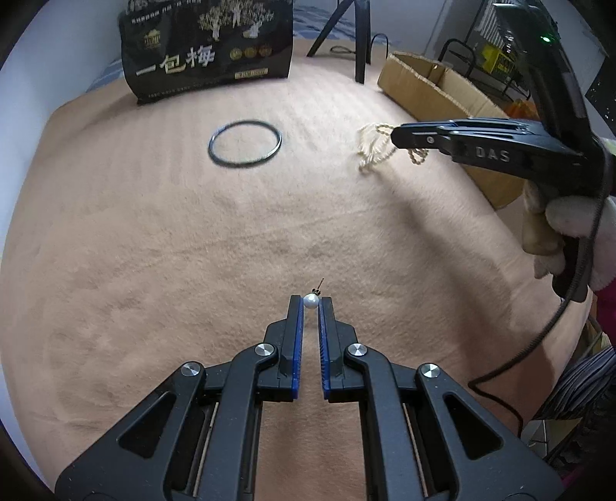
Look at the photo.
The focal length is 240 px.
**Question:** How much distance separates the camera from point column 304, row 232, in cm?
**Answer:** 17.0

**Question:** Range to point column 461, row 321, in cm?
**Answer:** 15.3

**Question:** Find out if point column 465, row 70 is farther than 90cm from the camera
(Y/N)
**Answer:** Y.

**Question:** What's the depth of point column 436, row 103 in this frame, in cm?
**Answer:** 21.7

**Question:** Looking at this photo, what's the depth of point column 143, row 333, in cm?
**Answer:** 12.2

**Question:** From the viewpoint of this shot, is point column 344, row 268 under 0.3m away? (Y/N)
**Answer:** Y.

